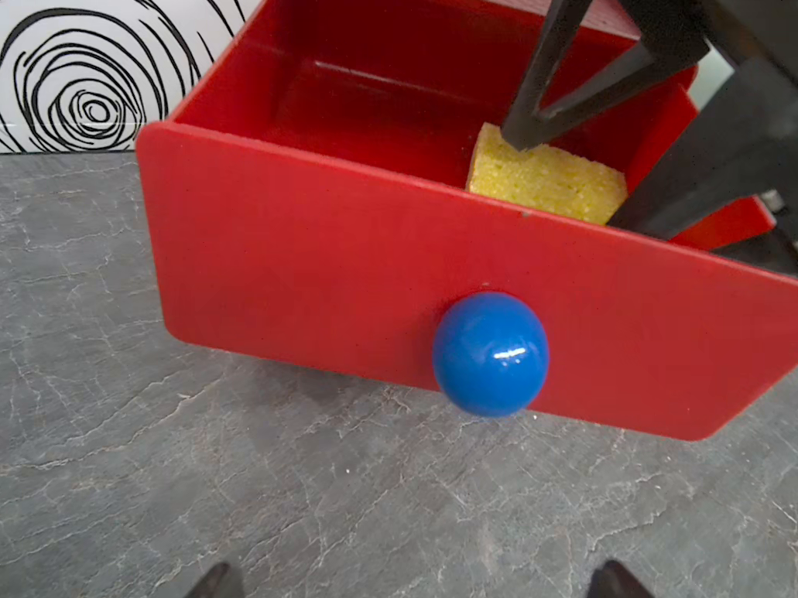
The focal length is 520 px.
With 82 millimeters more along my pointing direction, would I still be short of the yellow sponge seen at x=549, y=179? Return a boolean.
true

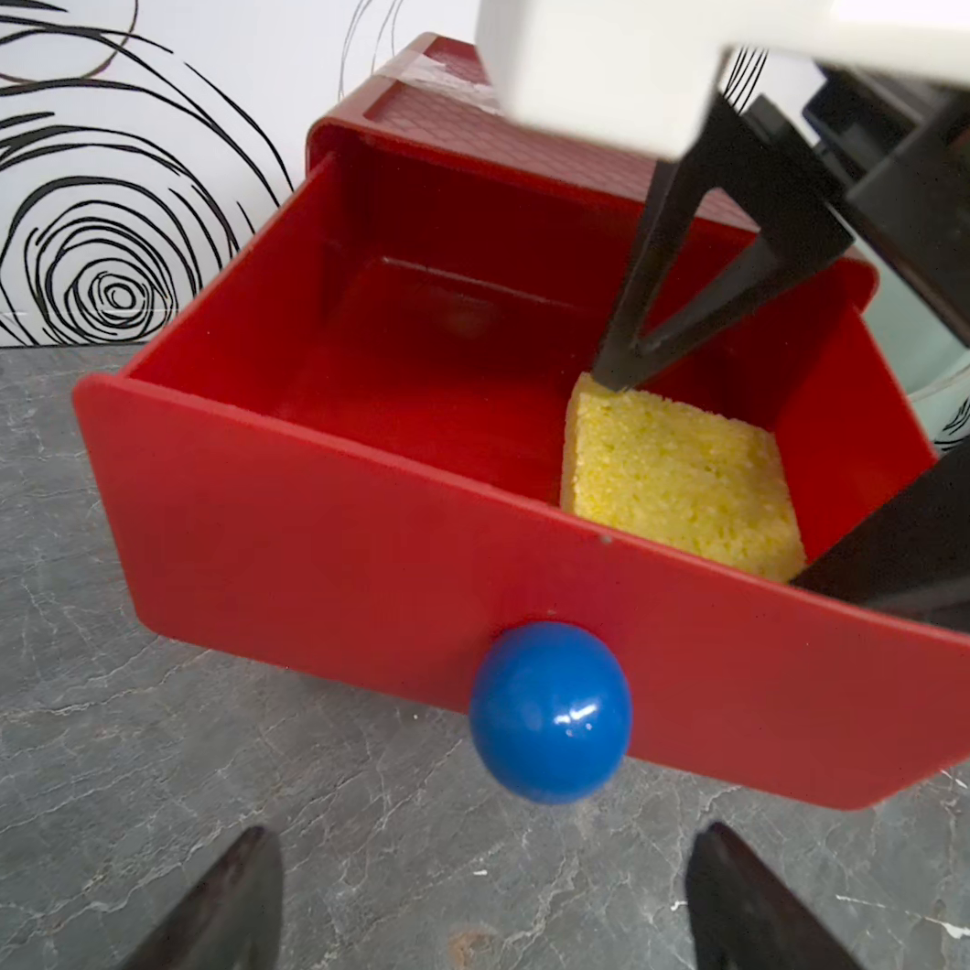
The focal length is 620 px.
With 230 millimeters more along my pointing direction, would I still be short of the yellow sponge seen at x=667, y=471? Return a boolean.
false

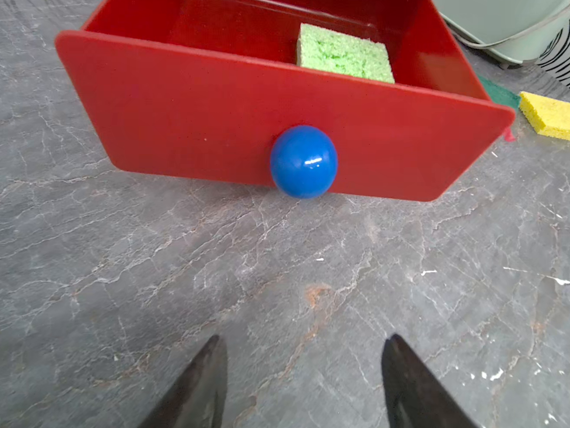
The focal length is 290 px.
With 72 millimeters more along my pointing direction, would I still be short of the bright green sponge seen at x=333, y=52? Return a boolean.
true

